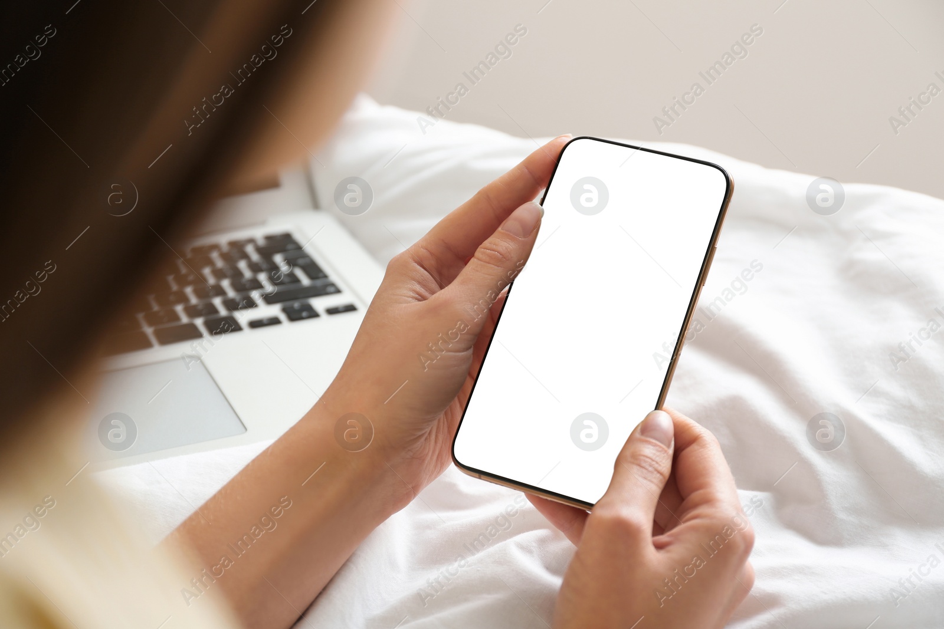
Question: I need the actual distance from the smartphone at (594,318) to the laptop at (233,331), not the on-screen one.
Answer: around 0.206 metres

Question: Which is closer to the camera if you compare the laptop keyboard and the smartphone?
Answer: the smartphone

Question: Please check if the smartphone's width goes beyond 0.1 metres. (Y/N)
Answer: N

Question: The laptop key at (300,292) — how long is it?
Answer: around 0.042 metres

Question: Work out how long the smartphone is.
Answer: around 0.150 metres

Question: What's the range from the camera to the laptop key at (300,292)?
Answer: around 0.524 metres

